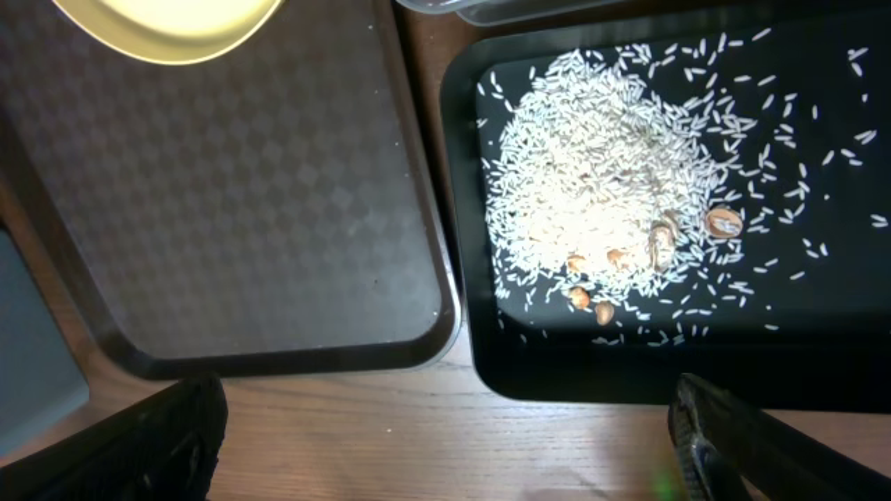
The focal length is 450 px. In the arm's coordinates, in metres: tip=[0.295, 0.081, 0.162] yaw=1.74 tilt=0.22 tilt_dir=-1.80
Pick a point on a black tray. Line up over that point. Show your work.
Black tray: at (815, 366)
Where the gripper would land: (504, 209)
Gap right in the picture ~ 0.170 m
Gap up in the picture ~ -0.076 m
Picture right, in the arm's axes = (cos(yaw), sin(yaw)) = (cos(1.74), sin(1.74)) = (-0.168, 0.986)
Picture up, in the arm's axes = (-sin(yaw), cos(yaw)) = (-0.986, -0.168)
Move = gap right * picture right + gap up * picture up = 0.170 * (-0.168, 0.986) + (-0.076) * (-0.986, -0.168) = (0.046, 0.180) m
New position = tip + move = (0.295, 0.081) + (0.046, 0.180) = (0.341, 0.261) m
Length of the move = sqrt(0.046**2 + 0.180**2) = 0.186 m
Lined up already (within 0.02 m)? 0.186 >= 0.02, so no
